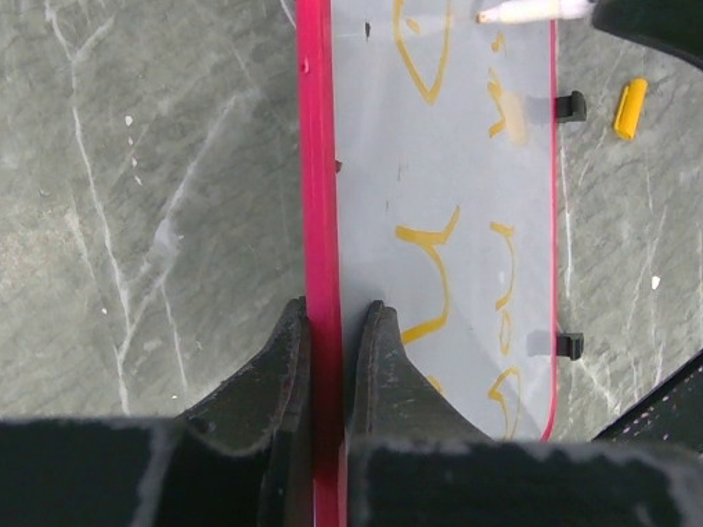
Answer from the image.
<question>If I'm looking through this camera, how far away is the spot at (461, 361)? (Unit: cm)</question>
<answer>I'd say 20 cm.</answer>
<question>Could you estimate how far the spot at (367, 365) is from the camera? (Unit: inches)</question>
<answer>Estimated at 4 in.</answer>
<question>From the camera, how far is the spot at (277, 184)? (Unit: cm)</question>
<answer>33 cm, roughly.</answer>
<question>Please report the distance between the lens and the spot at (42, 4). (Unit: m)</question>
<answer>Somewhere near 0.28 m.</answer>
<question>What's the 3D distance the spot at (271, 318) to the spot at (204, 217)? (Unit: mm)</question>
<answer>roughly 66 mm</answer>
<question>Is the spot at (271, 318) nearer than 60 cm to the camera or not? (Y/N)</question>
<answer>Y.</answer>
